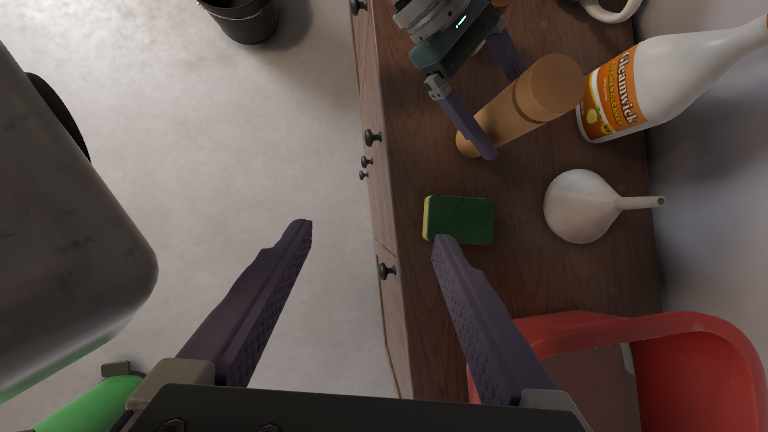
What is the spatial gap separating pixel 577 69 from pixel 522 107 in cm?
5.3

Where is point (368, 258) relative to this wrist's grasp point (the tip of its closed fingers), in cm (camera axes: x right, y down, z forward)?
(-5.8, 16.3, 105.4)

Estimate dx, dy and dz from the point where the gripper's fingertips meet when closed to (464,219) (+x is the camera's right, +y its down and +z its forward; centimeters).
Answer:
(11.7, -0.9, 23.8)

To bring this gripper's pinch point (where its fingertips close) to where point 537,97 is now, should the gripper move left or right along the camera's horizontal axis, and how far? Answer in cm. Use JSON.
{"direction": "right", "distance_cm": 13.9}

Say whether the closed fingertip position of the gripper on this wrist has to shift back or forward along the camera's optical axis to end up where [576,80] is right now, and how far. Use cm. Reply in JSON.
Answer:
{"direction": "forward", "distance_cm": 9.1}

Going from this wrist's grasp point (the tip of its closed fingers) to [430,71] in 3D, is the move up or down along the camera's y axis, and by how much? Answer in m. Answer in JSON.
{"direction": "up", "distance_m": 0.159}

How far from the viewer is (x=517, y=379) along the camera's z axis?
0.08 metres

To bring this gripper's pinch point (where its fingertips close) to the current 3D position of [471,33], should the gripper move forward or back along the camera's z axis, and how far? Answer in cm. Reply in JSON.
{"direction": "forward", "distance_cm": 11.3}

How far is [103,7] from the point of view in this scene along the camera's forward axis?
1128 millimetres

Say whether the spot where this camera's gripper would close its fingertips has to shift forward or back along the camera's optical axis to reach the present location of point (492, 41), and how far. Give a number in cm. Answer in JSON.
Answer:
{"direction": "forward", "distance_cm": 14.6}

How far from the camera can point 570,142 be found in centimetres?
45.9

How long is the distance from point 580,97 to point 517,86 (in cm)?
5.3

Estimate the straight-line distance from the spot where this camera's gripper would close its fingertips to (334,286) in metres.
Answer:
1.09

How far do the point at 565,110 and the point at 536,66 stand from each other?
0.150ft

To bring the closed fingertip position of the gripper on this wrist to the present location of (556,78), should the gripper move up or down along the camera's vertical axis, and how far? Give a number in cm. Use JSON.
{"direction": "up", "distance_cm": 13.4}

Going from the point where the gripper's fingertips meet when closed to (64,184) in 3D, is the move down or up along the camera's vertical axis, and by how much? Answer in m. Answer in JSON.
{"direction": "up", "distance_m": 0.022}

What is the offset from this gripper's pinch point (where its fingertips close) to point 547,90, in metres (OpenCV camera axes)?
(0.148, -0.123, 0.088)

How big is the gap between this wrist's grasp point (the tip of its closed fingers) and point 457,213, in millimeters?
261

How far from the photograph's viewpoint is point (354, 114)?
1.22 metres

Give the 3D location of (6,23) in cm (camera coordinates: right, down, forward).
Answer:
(-140.4, -71.6, 109.2)
